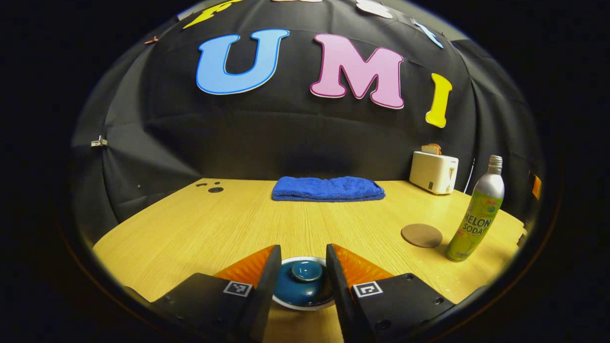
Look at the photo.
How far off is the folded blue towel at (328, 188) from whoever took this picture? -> 0.517 m
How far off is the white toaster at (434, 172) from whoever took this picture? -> 0.505 m
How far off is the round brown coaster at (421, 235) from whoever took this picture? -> 0.226 m
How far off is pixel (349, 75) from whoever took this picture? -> 0.483 m
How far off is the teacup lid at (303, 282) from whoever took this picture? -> 0.100 m
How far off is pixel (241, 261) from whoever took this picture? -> 0.099 m
